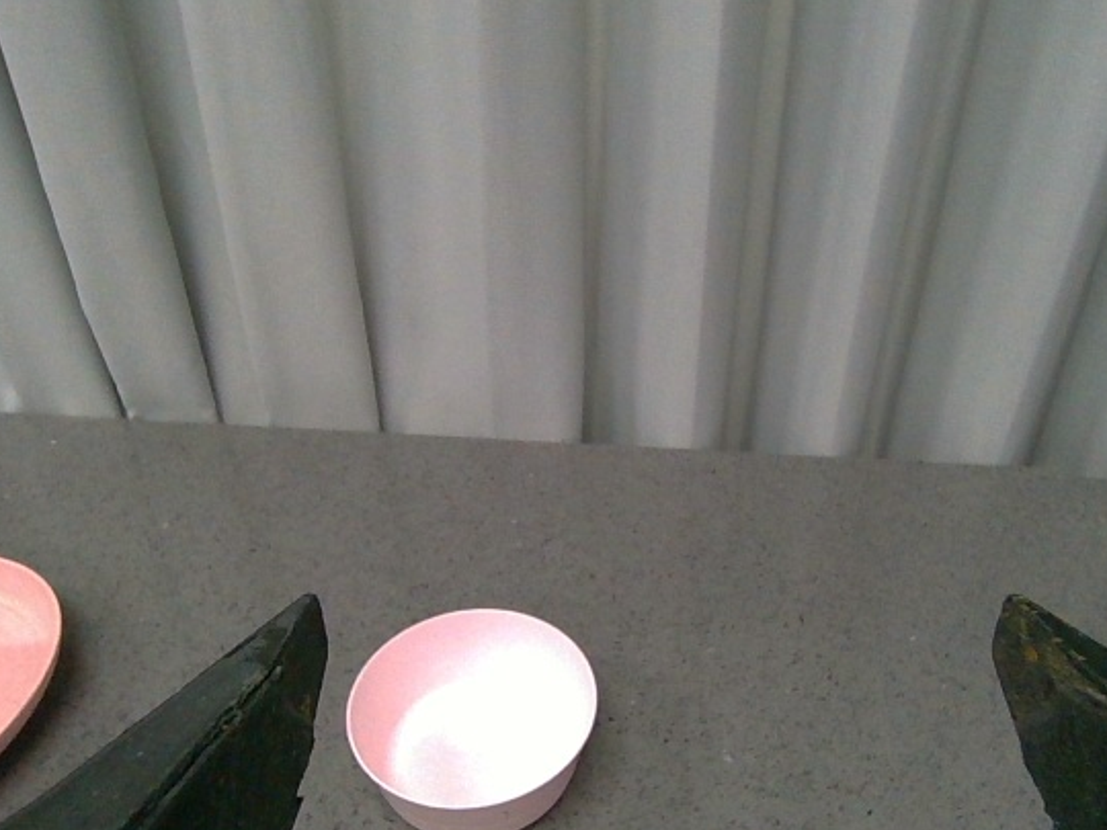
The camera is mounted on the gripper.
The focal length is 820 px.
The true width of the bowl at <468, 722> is 12.6 centimeters.
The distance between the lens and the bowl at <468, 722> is 44.9 centimeters.
